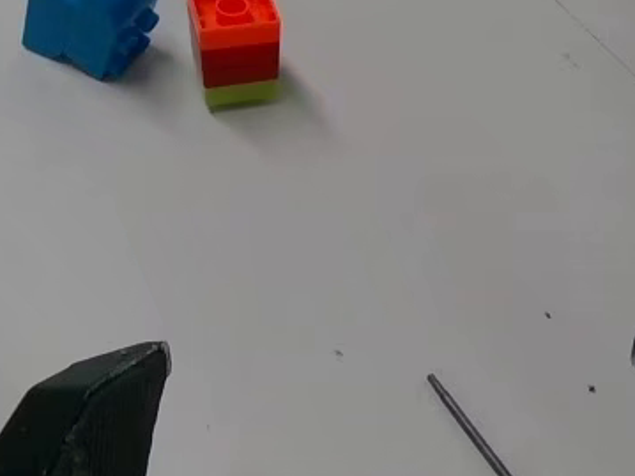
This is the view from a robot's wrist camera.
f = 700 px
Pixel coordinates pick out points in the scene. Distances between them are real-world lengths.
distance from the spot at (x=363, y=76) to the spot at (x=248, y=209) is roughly 88 mm
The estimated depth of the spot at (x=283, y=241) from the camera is 261 mm.
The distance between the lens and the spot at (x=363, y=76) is 313 mm.
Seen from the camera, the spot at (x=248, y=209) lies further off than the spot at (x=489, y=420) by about 43 mm.
